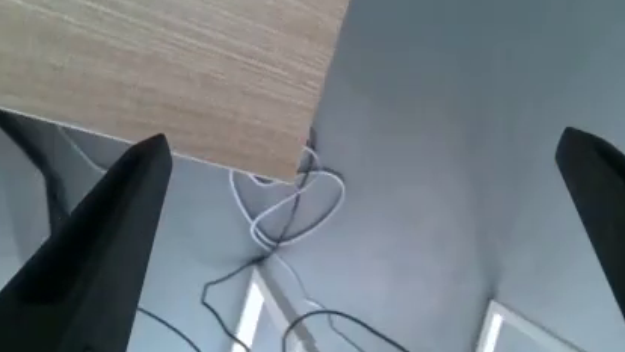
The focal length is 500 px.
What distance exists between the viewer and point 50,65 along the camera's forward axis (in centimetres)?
32.2

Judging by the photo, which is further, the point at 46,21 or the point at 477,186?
the point at 477,186

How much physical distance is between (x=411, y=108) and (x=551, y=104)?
0.419m

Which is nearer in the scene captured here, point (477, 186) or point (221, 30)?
point (221, 30)

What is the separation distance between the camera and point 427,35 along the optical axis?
46.10 inches

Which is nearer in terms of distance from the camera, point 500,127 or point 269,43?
point 269,43

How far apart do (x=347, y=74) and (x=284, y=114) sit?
789 mm

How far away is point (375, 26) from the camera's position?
1131 mm

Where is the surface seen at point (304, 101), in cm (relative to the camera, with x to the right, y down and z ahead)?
(-0.6, -5.6, 37.3)

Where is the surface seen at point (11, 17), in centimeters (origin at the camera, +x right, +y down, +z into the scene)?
(-19.0, -10.1, 31.3)

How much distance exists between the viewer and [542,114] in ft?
4.252

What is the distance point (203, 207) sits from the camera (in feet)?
3.644

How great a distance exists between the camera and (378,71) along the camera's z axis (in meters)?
1.150

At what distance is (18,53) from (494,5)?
3.792 ft

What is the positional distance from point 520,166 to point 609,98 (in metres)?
0.343

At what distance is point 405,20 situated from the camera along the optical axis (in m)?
1.149

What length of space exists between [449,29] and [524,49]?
0.751 ft

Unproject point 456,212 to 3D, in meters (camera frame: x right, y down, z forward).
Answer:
(0.371, 0.093, 1.262)

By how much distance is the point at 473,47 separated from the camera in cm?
121.1

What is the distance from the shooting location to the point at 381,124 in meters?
1.171

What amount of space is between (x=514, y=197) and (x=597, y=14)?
54.6cm
